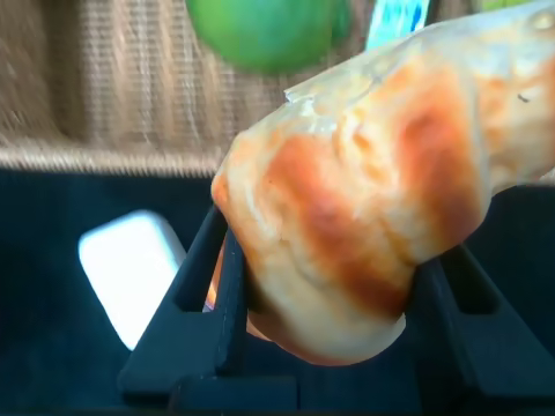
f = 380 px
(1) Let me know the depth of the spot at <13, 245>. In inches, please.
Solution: 10.5 inches
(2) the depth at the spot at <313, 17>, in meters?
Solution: 0.166 meters
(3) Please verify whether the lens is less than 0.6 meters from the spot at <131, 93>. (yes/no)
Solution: yes
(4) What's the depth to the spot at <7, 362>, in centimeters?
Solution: 28.1 centimeters
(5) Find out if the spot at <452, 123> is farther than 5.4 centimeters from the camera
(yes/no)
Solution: yes
